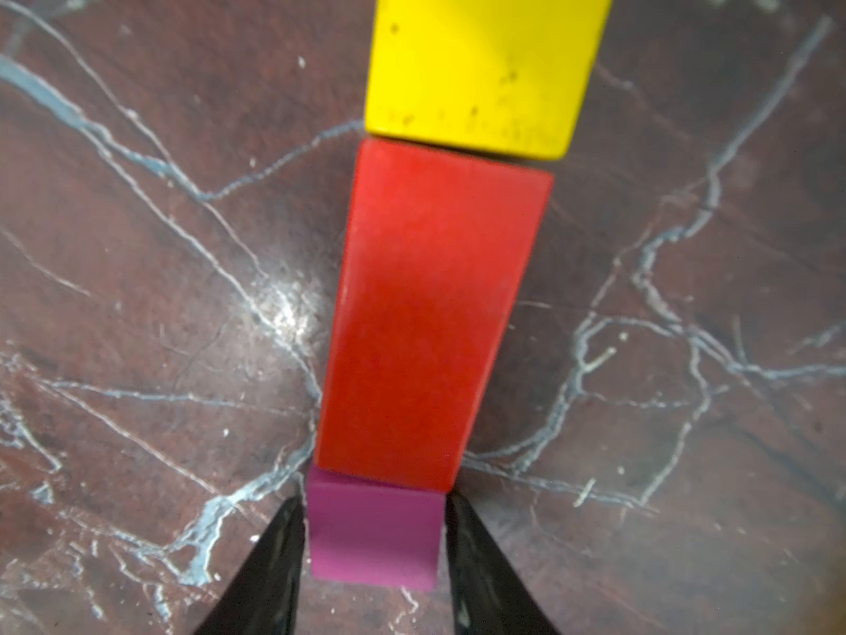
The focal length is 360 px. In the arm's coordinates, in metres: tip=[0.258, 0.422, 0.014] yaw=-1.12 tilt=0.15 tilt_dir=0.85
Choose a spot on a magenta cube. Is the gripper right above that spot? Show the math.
Magenta cube: at (373, 536)
Where the gripper would land: (375, 515)
Error right in the picture: about 0.000 m
Error up in the picture: about 0.008 m, after correcting for the viewing angle (in raw pixels, the point is below the landing spot)
Picture right, in the arm's axes = (cos(yaw), sin(yaw)) = (cos(-1.12), sin(-1.12)) = (0.436, -0.900)
Picture up, in the arm's axes = (-sin(yaw), cos(yaw)) = (0.900, 0.436)
Move = error right * picture right + error up * picture up = 0.000 * (0.436, -0.900) + 0.008 * (0.900, 0.436) = (0.007, 0.003) m
Target = tip + move = (0.258, 0.422) + (0.007, 0.003) = (0.265, 0.425) m
Distance to move = sqrt(0.007^2 + 0.003^2) = 0.008 m
Lined up (within 0.02 m)? 0.008 < 0.02, so yes
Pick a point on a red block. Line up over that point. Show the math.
Red block: at (428, 318)
Where the gripper would land: (375, 515)
Error right in the picture: about 0.010 m
Error up in the picture: about 0.059 m
Picture right, in the arm's axes = (cos(yaw), sin(yaw)) = (cos(-1.12), sin(-1.12)) = (0.436, -0.900)
Picture up, in the arm's axes = (-sin(yaw), cos(yaw)) = (0.900, 0.436)
Move = error right * picture right + error up * picture up = 0.010 * (0.436, -0.900) + 0.059 * (0.900, 0.436) = (0.057, 0.017) m
Target = tip + move = (0.258, 0.422) + (0.057, 0.017) = (0.315, 0.439) m
Distance to move = sqrt(0.057^2 + 0.017^2) = 0.059 m
Lined up already (within 0.02 m)? 0.059 >= 0.02, so no
